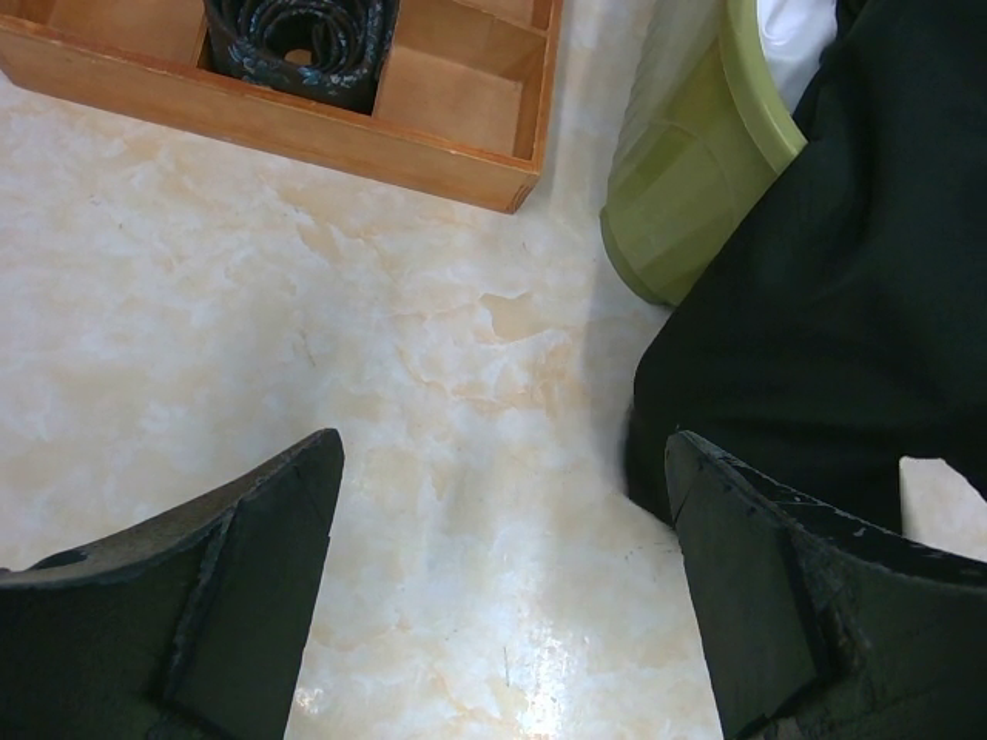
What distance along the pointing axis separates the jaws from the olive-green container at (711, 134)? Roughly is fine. Approx. 15 cm.
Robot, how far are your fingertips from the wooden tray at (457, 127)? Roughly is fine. It measures 27 cm.
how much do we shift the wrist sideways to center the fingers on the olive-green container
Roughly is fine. Estimate: 8 cm right.
